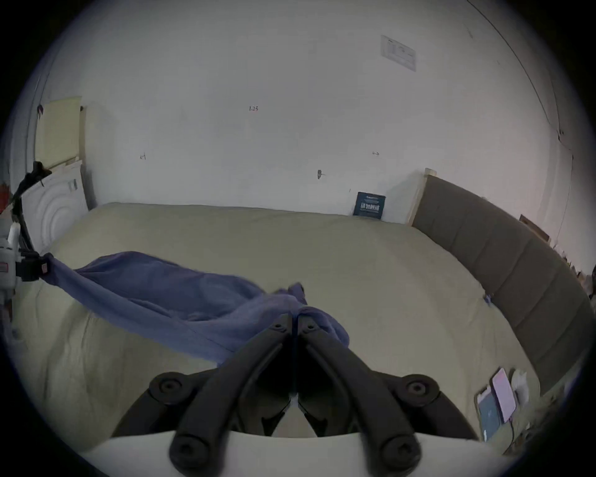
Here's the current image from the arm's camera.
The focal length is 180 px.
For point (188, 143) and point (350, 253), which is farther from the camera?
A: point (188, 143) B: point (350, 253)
A

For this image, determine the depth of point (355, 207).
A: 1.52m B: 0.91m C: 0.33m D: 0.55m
B

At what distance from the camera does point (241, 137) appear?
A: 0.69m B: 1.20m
A

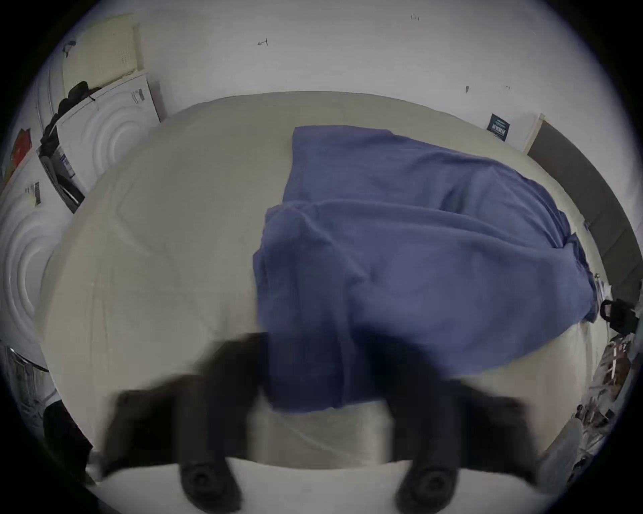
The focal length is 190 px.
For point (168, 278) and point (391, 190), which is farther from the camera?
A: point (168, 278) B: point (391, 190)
B

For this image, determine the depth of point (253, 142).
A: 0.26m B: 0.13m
A

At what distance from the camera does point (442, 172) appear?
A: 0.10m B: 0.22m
B

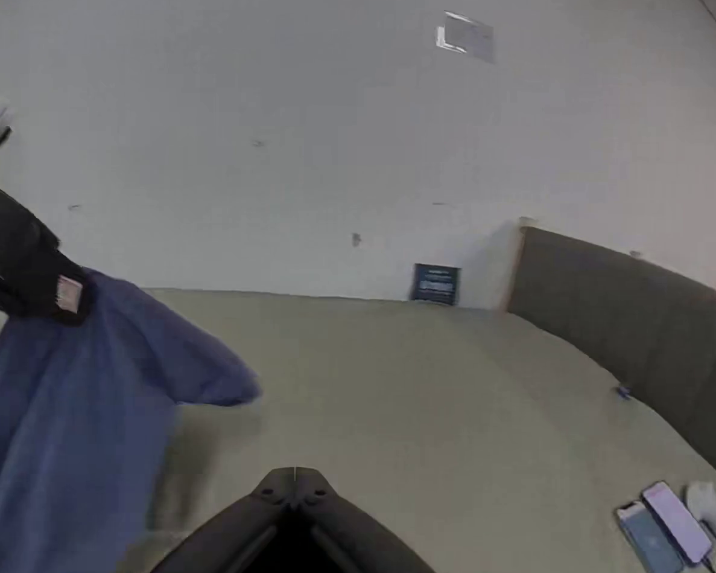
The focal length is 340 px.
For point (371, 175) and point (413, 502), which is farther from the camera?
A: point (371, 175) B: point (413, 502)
A

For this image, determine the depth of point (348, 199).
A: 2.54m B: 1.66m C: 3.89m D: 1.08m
D

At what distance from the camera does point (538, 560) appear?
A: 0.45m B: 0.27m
B

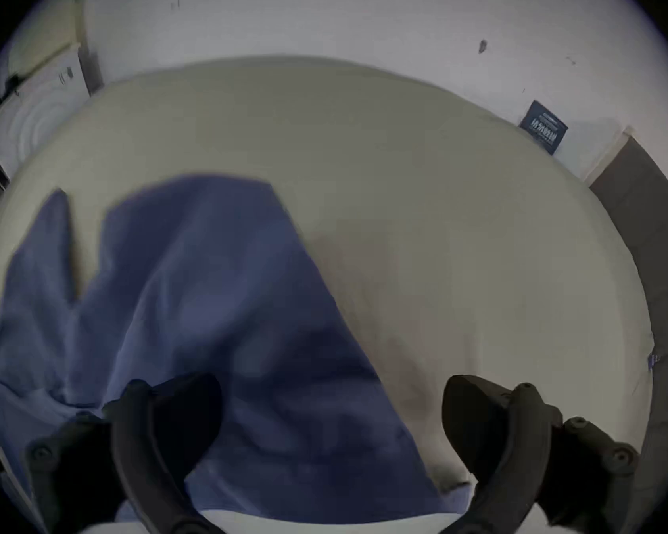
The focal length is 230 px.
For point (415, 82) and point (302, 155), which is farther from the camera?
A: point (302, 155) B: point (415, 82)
B

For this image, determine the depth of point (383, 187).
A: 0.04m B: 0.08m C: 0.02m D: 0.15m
D

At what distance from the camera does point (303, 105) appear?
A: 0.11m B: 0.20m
B

